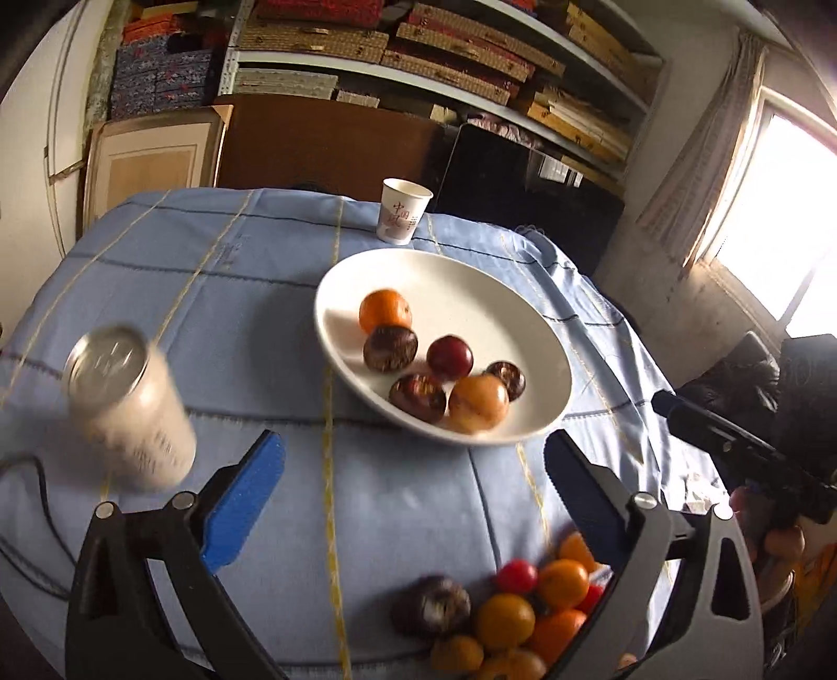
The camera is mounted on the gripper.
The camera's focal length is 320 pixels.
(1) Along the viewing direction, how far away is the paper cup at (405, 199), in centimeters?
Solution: 39.9 centimeters
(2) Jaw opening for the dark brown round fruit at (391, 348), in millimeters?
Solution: 41 millimeters
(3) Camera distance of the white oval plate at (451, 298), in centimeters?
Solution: 37.7 centimeters
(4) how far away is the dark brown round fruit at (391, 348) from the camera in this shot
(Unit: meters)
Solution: 0.240 meters
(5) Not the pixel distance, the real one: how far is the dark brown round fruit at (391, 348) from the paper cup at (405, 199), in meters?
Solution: 0.253 meters
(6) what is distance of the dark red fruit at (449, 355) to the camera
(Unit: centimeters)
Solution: 25.1 centimeters
